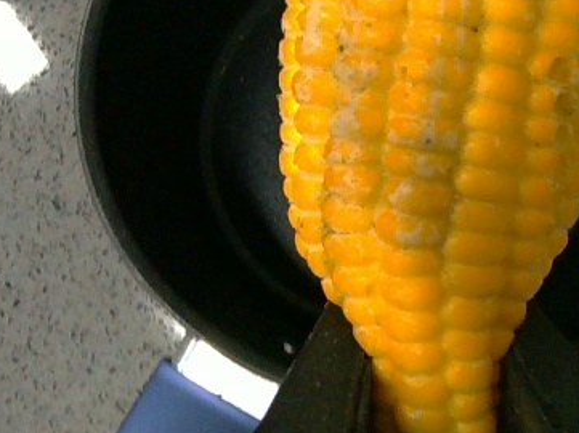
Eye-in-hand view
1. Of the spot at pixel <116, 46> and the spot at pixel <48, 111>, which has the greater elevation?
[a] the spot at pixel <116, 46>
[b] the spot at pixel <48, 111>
[a]
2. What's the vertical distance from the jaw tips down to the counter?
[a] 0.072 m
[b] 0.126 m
[b]
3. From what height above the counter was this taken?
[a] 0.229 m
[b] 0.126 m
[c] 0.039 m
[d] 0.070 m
[a]
